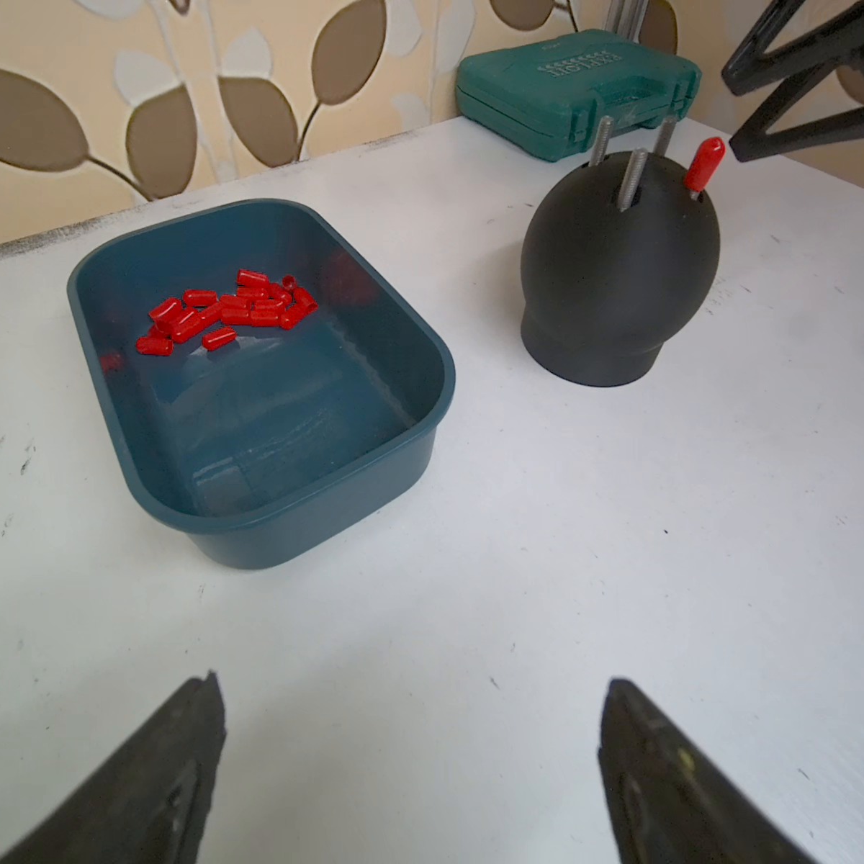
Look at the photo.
<question>How far is it, along the gripper's heading, from the fingertips to the blue tray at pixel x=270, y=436? Use a full sentence.</question>
<answer>In the gripper's forward direction, the gap from the tips to the blue tray measures 20.6 centimetres.</answer>
<question>The blue tray on the left side of the tool?</question>
<answer>Yep.</answer>
